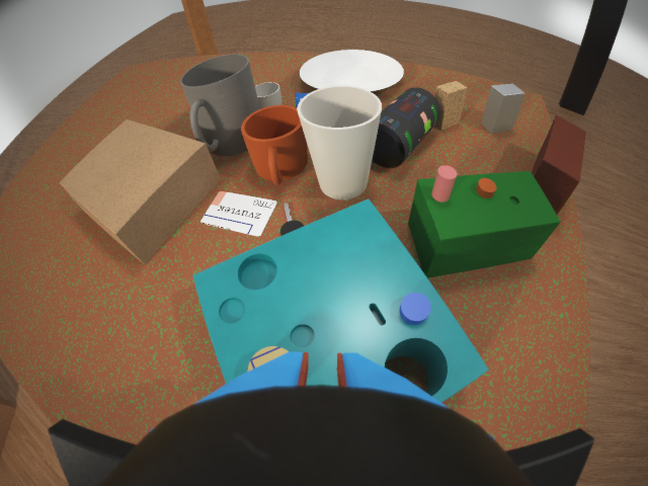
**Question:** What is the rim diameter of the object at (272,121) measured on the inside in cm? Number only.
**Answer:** 6.9

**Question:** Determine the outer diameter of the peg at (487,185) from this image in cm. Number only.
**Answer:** 1.9

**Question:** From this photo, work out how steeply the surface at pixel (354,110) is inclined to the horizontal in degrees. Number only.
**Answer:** 83

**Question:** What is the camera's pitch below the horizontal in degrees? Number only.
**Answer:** 56

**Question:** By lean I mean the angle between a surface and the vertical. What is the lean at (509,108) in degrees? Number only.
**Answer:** 0

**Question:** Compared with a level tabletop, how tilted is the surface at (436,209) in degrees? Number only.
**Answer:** 1

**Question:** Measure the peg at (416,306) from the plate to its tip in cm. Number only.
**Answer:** 0.9

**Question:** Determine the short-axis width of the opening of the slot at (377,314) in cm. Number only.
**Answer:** 0.6

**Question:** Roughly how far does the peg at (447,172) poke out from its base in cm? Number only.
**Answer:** 3.0

